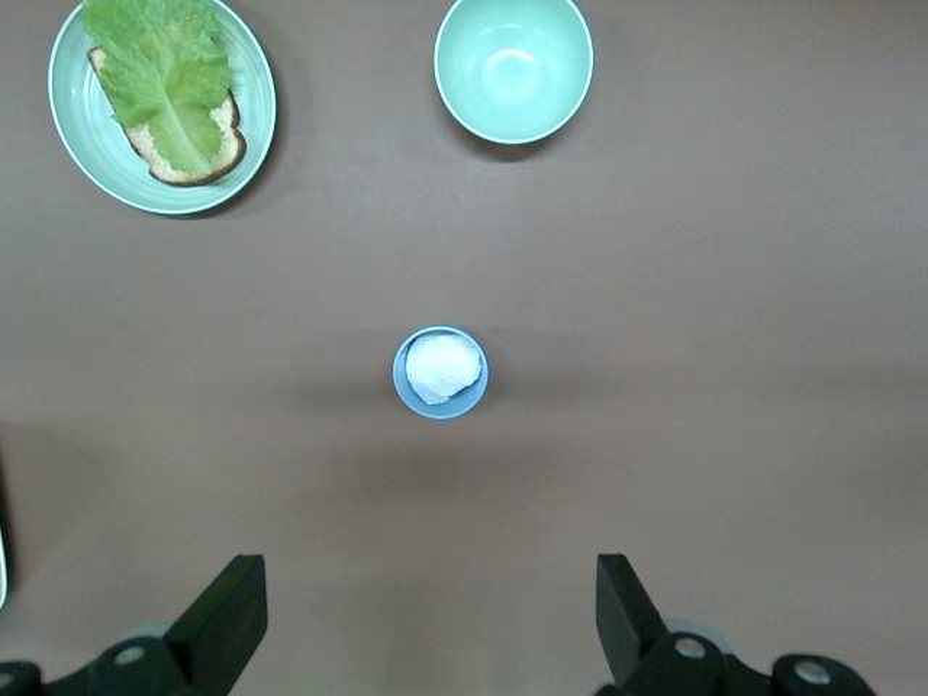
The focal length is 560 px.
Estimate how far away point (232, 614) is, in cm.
12.9
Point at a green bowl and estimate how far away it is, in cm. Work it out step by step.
Location: (514, 58)
Edge pixels: (435, 72), (590, 72)
Apparent span = 590 - 435 = 155 px
Actual span ≈ 13.5 cm
Depth = focal length * actual span / apparent span = 560 * 13.5 / 155 = 48.8 cm
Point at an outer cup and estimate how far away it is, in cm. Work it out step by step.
Location: (466, 399)
Edge pixels: (393, 371), (487, 371)
Apparent span = 487 - 393 = 94 px
Actual span ≈ 8.4 cm
Depth = focal length * actual span / apparent span = 560 * 8.4 / 94 = 50.0 cm
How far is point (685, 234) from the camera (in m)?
0.556
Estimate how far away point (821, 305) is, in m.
0.571
